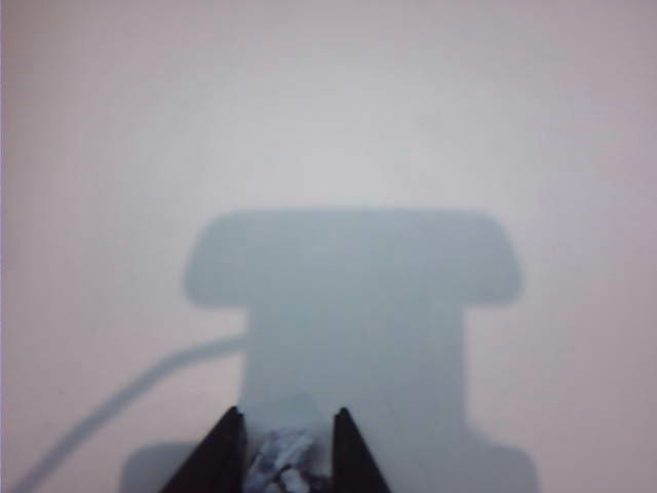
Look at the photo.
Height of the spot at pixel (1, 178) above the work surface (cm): 0
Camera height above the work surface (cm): 12
